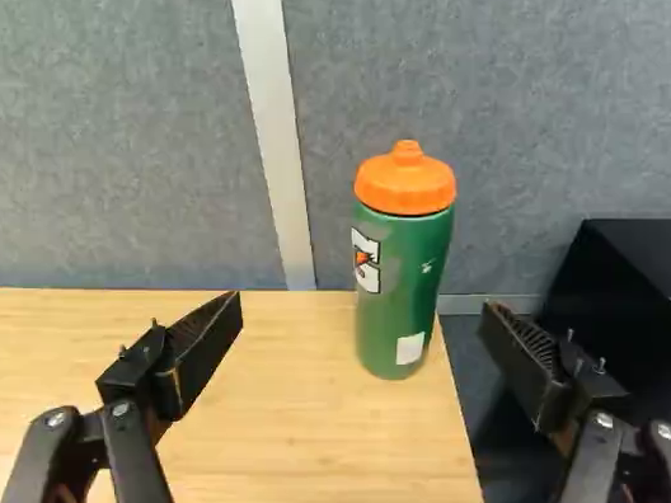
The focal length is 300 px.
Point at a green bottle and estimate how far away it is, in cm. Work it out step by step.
Location: (400, 283)
Edge pixels: (352, 257), (445, 262)
Apparent size = √((445 - 352)² + (262 - 257)²) = 93 px
Physical size ≈ 6.8 cm
Depth = focal length · physical size / apparent size = 300 · 6.8 / 93 = 21.9 cm
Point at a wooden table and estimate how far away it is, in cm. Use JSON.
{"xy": [284, 449], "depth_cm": 24.8}
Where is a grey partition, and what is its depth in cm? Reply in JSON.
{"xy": [108, 94], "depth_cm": 28.9}
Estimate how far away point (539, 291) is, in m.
0.44
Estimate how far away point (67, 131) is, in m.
0.31
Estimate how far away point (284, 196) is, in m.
0.35
